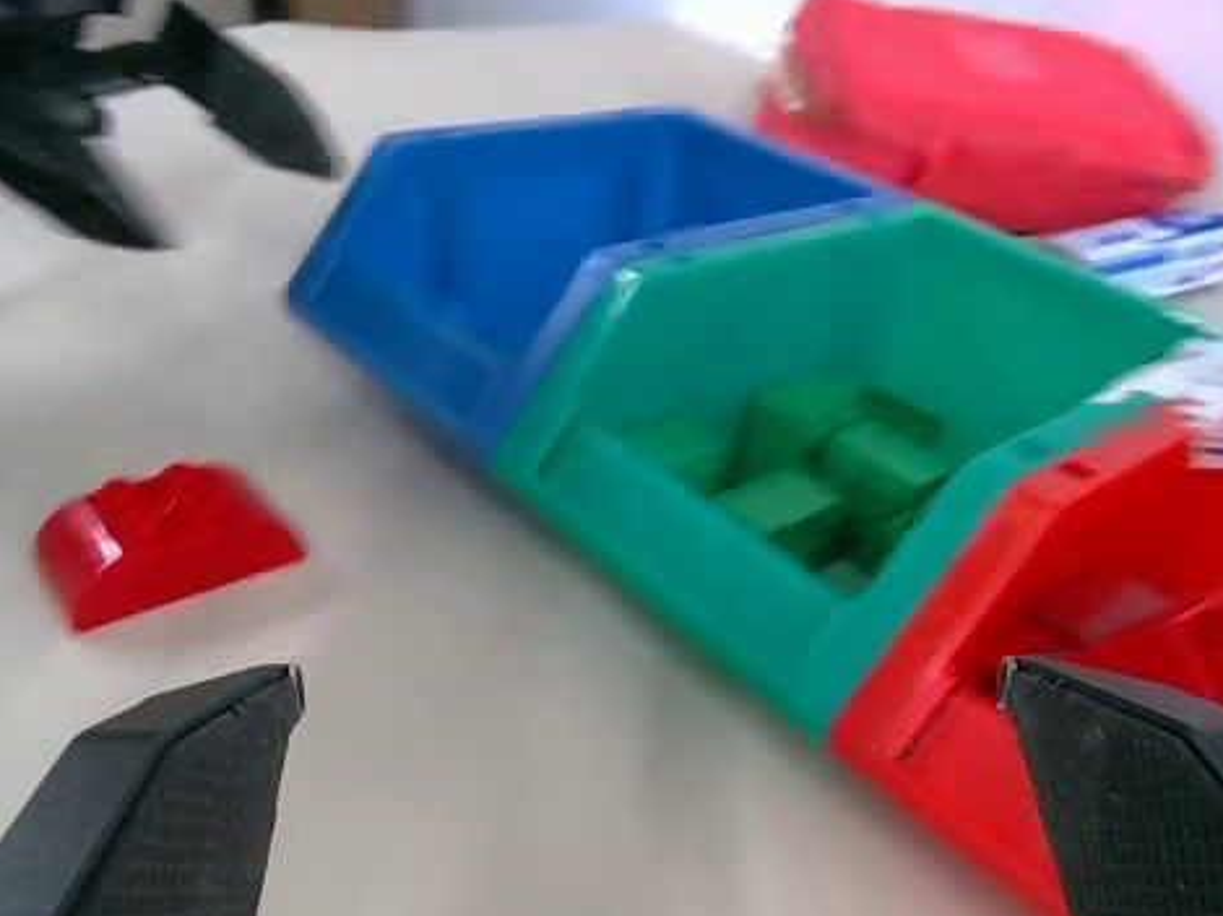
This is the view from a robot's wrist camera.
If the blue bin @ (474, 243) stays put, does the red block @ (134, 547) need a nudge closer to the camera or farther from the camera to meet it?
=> farther
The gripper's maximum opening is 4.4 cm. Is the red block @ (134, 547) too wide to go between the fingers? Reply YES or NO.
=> NO
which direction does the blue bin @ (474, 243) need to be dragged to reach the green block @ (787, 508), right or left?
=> right
